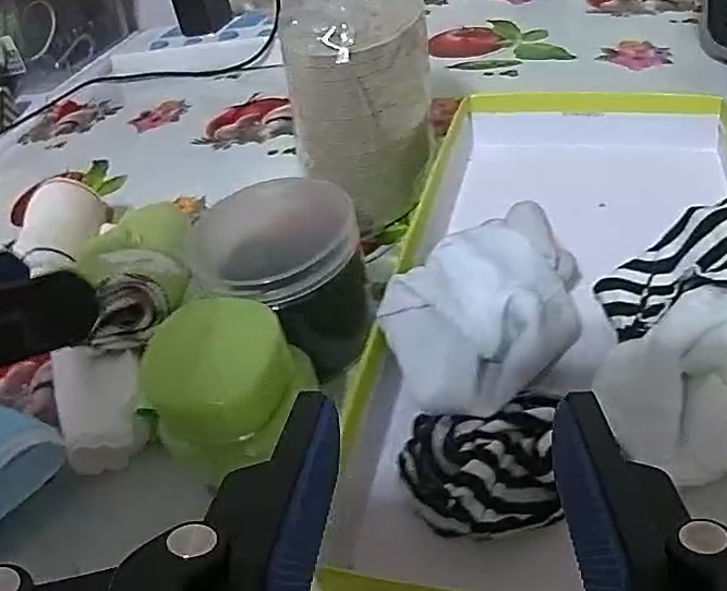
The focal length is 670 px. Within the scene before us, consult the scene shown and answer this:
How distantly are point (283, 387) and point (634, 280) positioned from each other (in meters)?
0.138

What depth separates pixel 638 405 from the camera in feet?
0.602

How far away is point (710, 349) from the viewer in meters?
0.180

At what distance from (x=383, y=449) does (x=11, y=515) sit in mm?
169

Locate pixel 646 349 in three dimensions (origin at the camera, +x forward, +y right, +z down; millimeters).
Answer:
(189, 85, 17)

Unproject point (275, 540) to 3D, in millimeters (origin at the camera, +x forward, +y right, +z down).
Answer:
(81, -12, 31)

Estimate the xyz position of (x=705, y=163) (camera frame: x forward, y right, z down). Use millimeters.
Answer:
(331, 188, -72)

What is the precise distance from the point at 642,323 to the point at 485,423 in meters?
0.066

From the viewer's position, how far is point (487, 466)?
0.673 ft

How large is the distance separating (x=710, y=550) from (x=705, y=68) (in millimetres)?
451

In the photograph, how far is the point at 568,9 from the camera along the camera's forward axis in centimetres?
53.9

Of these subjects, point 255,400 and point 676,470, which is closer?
point 676,470

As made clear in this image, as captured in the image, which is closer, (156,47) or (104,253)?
(104,253)

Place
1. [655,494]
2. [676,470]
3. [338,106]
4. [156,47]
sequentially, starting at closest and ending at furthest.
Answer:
[655,494]
[676,470]
[338,106]
[156,47]

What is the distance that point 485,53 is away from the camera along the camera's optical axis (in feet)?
1.633

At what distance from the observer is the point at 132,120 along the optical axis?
0.539m

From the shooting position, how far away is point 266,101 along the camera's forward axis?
0.502m

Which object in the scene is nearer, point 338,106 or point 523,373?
point 523,373

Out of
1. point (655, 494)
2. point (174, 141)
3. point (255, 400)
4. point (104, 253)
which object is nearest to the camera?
point (655, 494)

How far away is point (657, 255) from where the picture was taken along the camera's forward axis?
234 mm

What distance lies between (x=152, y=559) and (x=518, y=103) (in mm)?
342

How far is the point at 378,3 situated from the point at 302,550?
269 mm

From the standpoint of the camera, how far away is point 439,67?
1.615 feet
